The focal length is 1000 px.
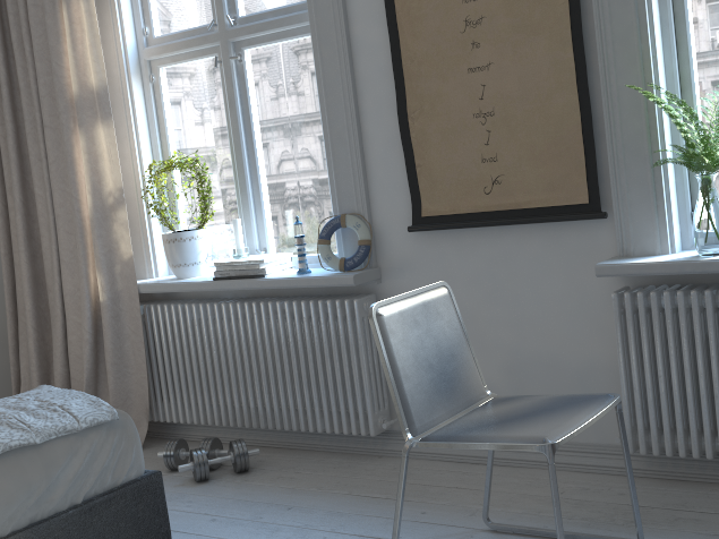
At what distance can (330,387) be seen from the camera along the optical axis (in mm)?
4006

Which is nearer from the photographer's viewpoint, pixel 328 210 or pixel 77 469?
pixel 77 469

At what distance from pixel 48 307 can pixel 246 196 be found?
1183mm

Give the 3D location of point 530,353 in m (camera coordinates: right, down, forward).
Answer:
(0.62, 0.31, 3.64)

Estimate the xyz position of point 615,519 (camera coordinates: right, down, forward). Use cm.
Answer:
(78, 76, 307)

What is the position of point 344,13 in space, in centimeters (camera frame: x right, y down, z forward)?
(-6, -99, 384)

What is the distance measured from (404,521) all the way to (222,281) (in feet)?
4.60

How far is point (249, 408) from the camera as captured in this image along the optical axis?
4.31m

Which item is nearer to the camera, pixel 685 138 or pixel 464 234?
pixel 685 138

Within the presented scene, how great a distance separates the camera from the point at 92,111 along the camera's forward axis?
444 centimetres

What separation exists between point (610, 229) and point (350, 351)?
116 cm

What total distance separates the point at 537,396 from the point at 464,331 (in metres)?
0.29

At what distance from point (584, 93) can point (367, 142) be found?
3.03 ft

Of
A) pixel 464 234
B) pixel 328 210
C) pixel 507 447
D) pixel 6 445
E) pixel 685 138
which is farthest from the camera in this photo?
pixel 328 210

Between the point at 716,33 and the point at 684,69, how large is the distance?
0.15 m

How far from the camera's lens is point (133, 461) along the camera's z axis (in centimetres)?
301

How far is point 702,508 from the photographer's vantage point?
3059mm

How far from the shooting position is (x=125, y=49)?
4576 millimetres

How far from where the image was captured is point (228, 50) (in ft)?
14.2

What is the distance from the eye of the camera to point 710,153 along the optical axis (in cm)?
303

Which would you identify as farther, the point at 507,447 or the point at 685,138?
the point at 685,138

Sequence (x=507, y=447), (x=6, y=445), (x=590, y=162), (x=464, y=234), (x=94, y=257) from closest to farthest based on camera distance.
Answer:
(x=507, y=447) → (x=6, y=445) → (x=590, y=162) → (x=464, y=234) → (x=94, y=257)

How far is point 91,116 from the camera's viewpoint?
14.6 feet
